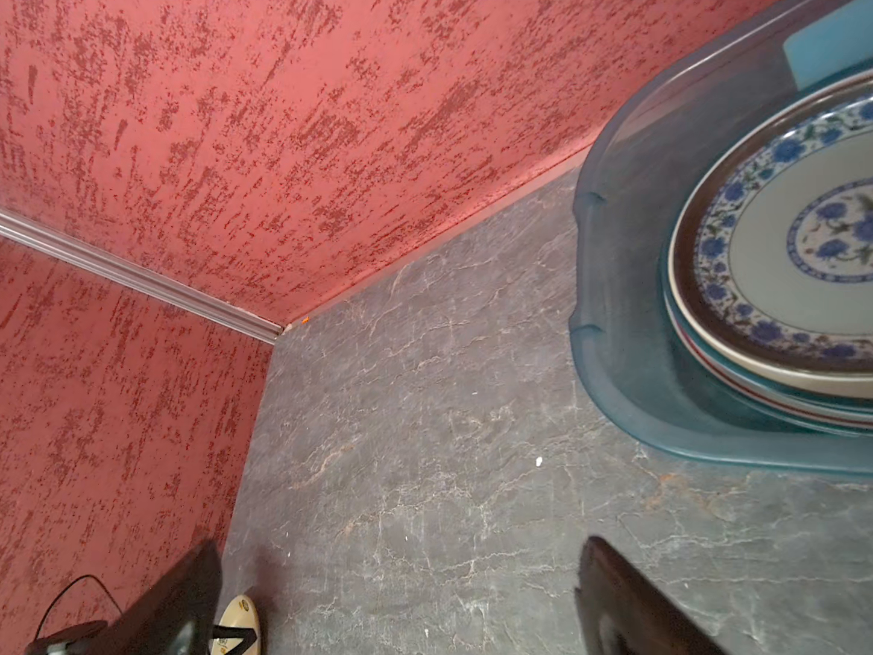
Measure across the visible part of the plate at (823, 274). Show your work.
Real span: about 16.2 cm
Opposite edges: (823, 90), (823, 392)
Apparent span = 392 - 90 = 302 px
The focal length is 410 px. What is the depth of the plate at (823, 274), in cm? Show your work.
Distance = focal length * real span / apparent span = 410 * 16.2 / 302 = 22.0 cm
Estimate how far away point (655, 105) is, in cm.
28.3
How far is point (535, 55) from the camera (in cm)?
36.8
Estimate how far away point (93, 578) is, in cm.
67.5
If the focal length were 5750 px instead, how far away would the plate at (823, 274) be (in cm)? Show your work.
Distance = focal length * real span / apparent span = 5750 * 16.2 / 302 = 308.4 cm
